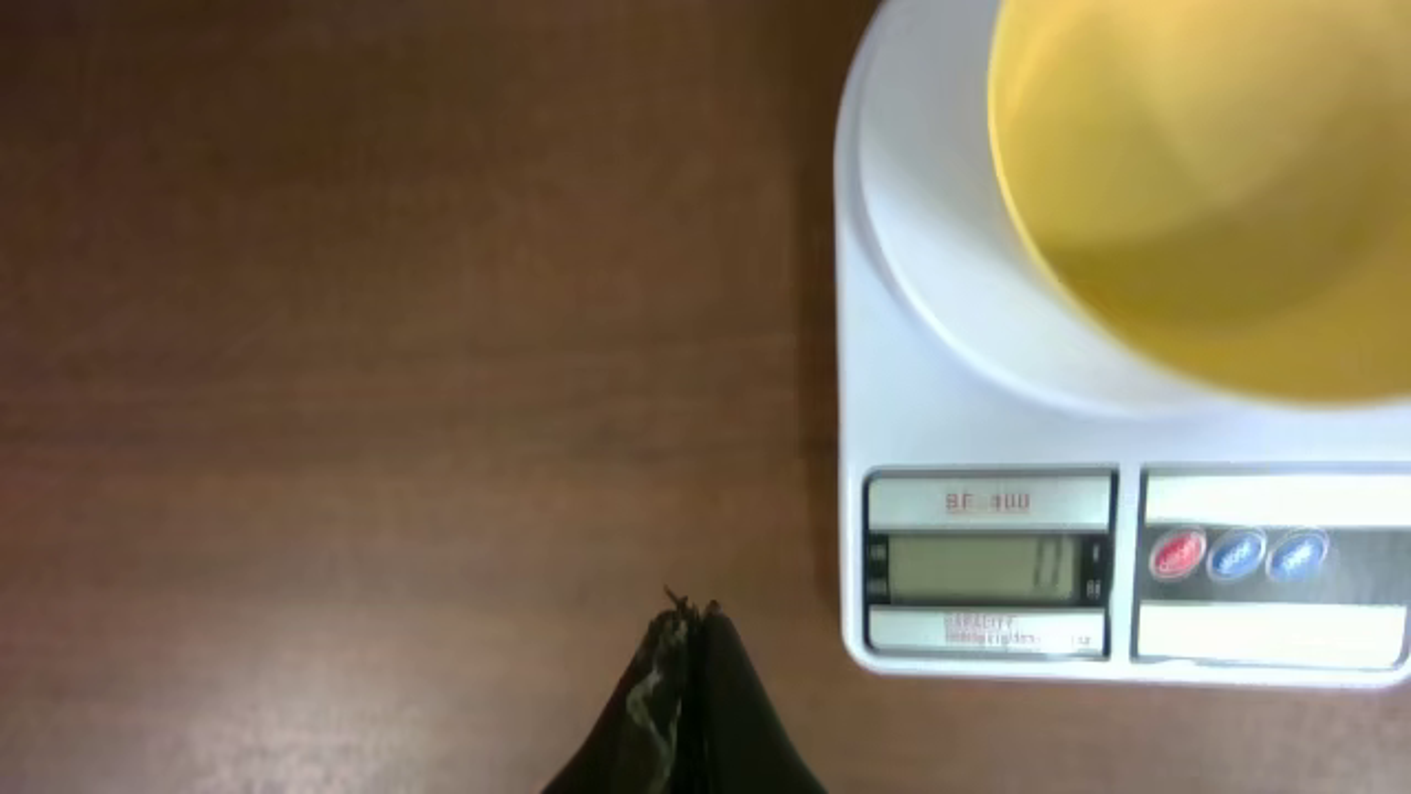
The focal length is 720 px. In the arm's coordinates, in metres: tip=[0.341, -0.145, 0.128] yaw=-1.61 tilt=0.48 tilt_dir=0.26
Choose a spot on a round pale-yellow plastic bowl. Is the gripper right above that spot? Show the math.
Round pale-yellow plastic bowl: at (1202, 117)
Going straight down, the gripper lands at: (767, 505)
Gap right in the picture ≈ 0.106 m
Gap up in the picture ≈ 0.103 m
Picture right, in the arm's axes = (cos(yaw), sin(yaw)) = (cos(-1.61), sin(-1.61)) = (-0.039, -0.999)
Picture up, in the arm's axes = (-sin(yaw), cos(yaw)) = (0.999, -0.039)
Move = gap right · picture right + gap up · picture up = 0.106 · (-0.039, -0.999) + 0.103 · (0.999, -0.039) = (0.099, -0.110) m
New position = tip + move = (0.341, -0.145) + (0.099, -0.110) = (0.440, -0.255) m
Distance to move = √(0.099² + (-0.110)²) = 0.148 m
Lined up (within 0.02 m)? 0.148 ≥ 0.02, so no
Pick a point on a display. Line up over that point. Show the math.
Display: at (1021, 570)
Going straight down, the gripper lands at: (767, 505)
Gap right in the picture ≈ 0.074 m
Gap up in the picture ≈ -0.013 m
Picture right, in the arm's axes = (cos(yaw), sin(yaw)) = (cos(-1.61), sin(-1.61)) = (-0.039, -0.999)
Picture up, in the arm's axes = (-sin(yaw), cos(yaw)) = (0.999, -0.039)
Move = gap right · picture right + gap up · picture up = 0.074 · (-0.039, -0.999) + (-0.013) · (0.999, -0.039) = (-0.016, -0.073) m
New position = tip + move = (0.341, -0.145) + (-0.016, -0.073) = (0.325, -0.218) m
Distance to move = √((-0.016)² + (-0.073)²) = 0.075 m
Lined up to begin with (within 0.02 m)? 0.075 ≥ 0.02, so no
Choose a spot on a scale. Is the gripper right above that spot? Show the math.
Scale: at (1162, 543)
Going straight down, the gripper lands at: (767, 505)
Gap right in the picture ≈ 0.110 m
Gap up in the picture ≈ -0.004 m
Picture right, in the arm's axes = (cos(yaw), sin(yaw)) = (cos(-1.61), sin(-1.61)) = (-0.039, -0.999)
Picture up, in the arm's axes = (-sin(yaw), cos(yaw)) = (0.999, -0.039)
Move = gap right · picture right + gap up · picture up = 0.110 · (-0.039, -0.999) + (-0.004) · (0.999, -0.039) = (-0.008, -0.110) m
New position = tip + move = (0.341, -0.145) + (-0.008, -0.110) = (0.333, -0.255) m
Distance to move = √((-0.008)² + (-0.110)²) = 0.110 m
Lined up (within 0.02 m)? 0.110 ≥ 0.02, so no
